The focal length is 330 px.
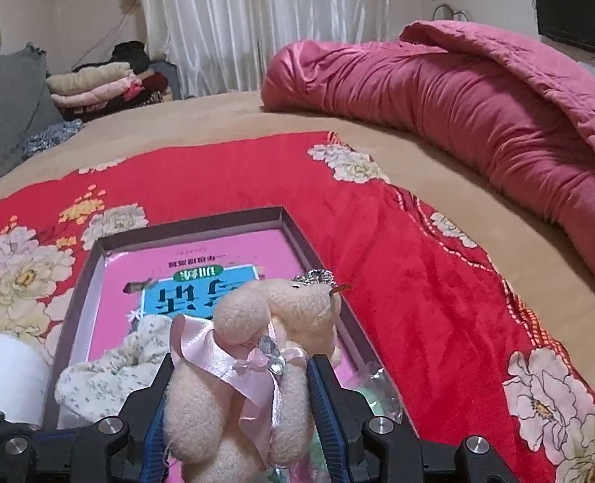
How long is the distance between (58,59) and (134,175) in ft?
8.132

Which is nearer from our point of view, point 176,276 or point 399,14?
point 176,276

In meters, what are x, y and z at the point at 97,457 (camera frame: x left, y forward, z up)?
(0.044, 0.053, -0.048)

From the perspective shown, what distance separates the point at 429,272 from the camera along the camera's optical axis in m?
0.319

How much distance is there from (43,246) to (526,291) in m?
0.645

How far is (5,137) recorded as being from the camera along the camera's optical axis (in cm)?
92.1

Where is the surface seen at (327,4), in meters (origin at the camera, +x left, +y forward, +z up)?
(-0.352, 2.395, 2.125)

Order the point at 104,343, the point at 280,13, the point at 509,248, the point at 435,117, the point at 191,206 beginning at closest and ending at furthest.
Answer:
the point at 104,343, the point at 509,248, the point at 191,206, the point at 435,117, the point at 280,13

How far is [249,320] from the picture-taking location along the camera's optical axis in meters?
0.099

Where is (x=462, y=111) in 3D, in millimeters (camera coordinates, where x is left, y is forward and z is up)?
(-332, 562, 261)

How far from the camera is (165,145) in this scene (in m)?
0.788

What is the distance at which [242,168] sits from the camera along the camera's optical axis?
0.579 meters

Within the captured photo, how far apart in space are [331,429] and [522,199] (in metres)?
0.539

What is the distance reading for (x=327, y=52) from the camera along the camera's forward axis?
3.192 ft

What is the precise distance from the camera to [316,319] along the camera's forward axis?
0.123 m

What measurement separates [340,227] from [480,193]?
1.017ft

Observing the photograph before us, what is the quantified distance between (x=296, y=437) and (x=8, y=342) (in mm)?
206

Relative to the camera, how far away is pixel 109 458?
0.056m

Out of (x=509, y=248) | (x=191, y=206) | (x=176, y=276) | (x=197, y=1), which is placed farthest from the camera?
(x=197, y=1)

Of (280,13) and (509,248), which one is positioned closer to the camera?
(509,248)

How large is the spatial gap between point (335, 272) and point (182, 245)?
0.569 feet

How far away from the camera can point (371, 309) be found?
27.5 cm

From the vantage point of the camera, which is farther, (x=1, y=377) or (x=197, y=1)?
(x=197, y=1)
